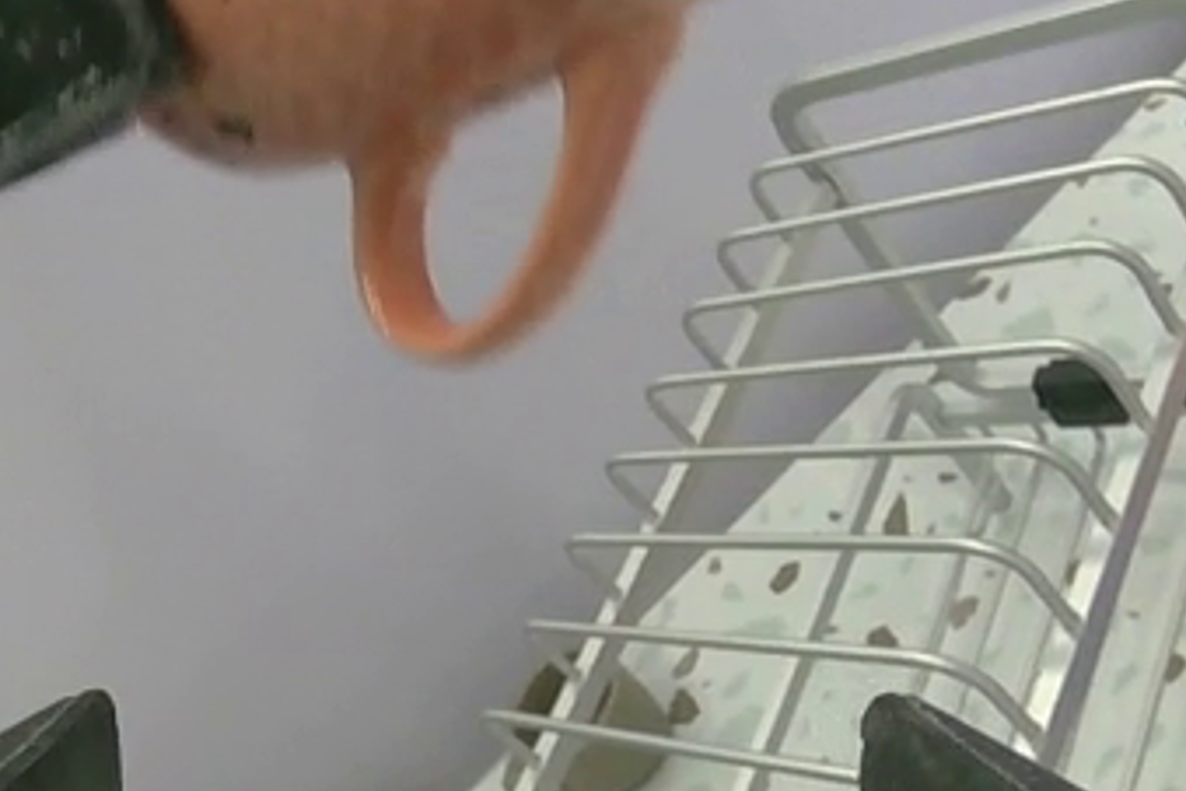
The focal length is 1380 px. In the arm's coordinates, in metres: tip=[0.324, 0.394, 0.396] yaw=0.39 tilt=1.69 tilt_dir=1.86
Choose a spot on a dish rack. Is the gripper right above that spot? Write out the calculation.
Dish rack: at (1138, 516)
Where the gripper would land: below the image
Offset right in the image ≈ 0.059 m
Offset up in the image ≈ 0.155 m
Image right, in the arm's axes = (cos(yaw), sin(yaw)) = (cos(0.39), sin(0.39)) = (0.925, 0.380)
Image up, in the arm's axes = (-sin(yaw), cos(yaw)) = (-0.380, 0.925)
Move = offset right × image right + offset up × image up = 0.059 × (0.925, 0.380) + 0.155 × (-0.380, 0.925) = (-0.004, 0.166) m
Target = tip + move = (0.324, 0.394) + (-0.004, 0.166) = (0.320, 0.560) m
Length of the move = √((-0.004)² + 0.166²) = 0.166 m
Lined up (within 0.02 m)? 0.166 ≥ 0.02, so no
